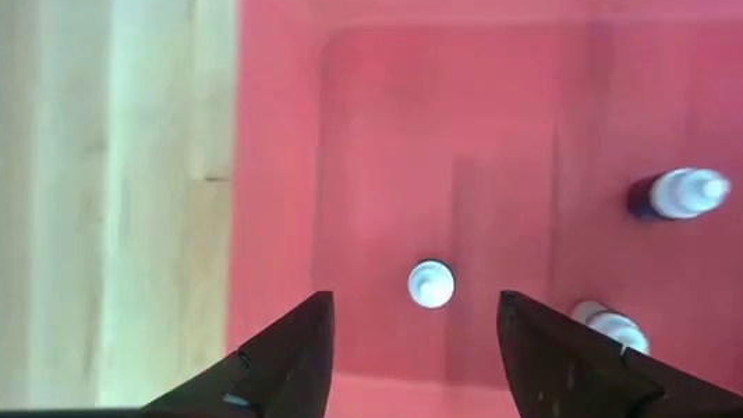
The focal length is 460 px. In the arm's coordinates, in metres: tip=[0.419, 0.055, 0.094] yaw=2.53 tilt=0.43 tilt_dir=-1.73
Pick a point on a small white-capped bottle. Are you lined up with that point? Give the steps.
Small white-capped bottle: pixel (430, 284)
Spot straight below the gripper: (449, 288)
Gap right in the image ≈ -0.008 m
Gap up in the image ≈ 0.002 m
Image right, in the arm's axes = (cos(yaw), sin(yaw)) = (cos(2.53), sin(2.53)) = (-0.819, 0.574)
Image up, in the arm's axes = (-sin(yaw), cos(yaw)) = (-0.574, -0.819)
Move = gap right × image right + gap up × image up = -0.008 × (-0.819, 0.574) + 0.002 × (-0.574, -0.819) = (0.005, -0.006) m
Target = tip + move = (0.419, 0.055) + (0.005, -0.006) = (0.424, 0.049) m
Distance to move = √(0.005² + (-0.006)²) = 0.008 m
Lined up (within 0.02 m)? 0.008 < 0.02, so yes
